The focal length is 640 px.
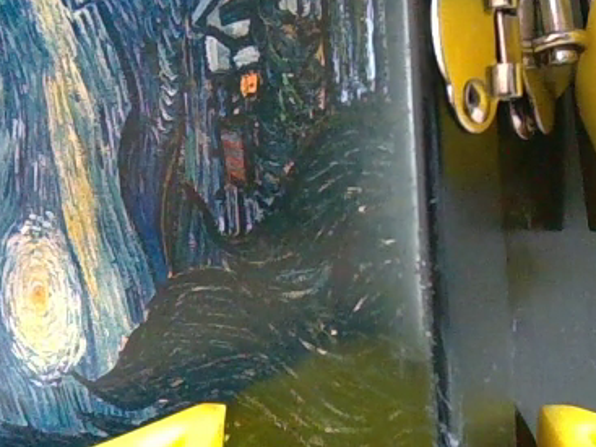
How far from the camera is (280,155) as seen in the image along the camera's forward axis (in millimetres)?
81

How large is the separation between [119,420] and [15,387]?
34mm

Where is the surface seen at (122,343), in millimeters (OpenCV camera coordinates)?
(-28, 19, 107)

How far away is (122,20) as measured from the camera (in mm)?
101

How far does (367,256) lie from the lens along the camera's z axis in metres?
0.074

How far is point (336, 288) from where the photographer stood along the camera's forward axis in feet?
0.253

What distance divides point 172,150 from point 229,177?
1.2cm

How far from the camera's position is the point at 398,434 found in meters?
0.074

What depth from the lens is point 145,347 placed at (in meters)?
0.103

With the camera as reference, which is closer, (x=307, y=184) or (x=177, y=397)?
(x=307, y=184)

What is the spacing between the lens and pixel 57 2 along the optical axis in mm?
114

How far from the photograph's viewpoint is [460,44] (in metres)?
0.072

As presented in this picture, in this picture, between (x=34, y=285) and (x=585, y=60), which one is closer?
(x=585, y=60)

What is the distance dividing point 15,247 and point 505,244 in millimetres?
92

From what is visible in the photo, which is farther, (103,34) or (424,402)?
(103,34)

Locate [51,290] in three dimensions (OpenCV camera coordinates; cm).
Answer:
(-4.3, 1.2, 12.0)

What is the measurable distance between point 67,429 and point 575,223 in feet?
0.317
